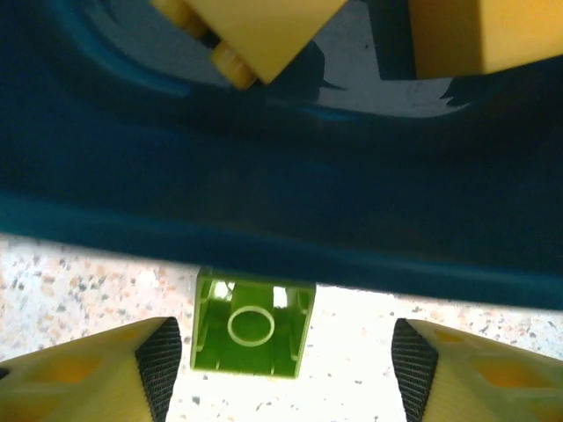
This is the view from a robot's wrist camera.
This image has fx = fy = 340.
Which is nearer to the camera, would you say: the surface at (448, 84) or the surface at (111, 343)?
The surface at (111, 343).
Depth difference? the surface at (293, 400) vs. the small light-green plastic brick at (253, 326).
Approx. 3.5 centimetres.
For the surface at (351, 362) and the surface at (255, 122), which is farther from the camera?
The surface at (351, 362).
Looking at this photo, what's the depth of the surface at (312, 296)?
Approx. 9.2 centimetres.
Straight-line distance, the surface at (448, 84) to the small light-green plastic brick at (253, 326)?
Approx. 8.7 centimetres.
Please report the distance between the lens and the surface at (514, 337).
Approx. 12.8 centimetres.
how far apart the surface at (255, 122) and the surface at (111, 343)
Approx. 6.2 centimetres.
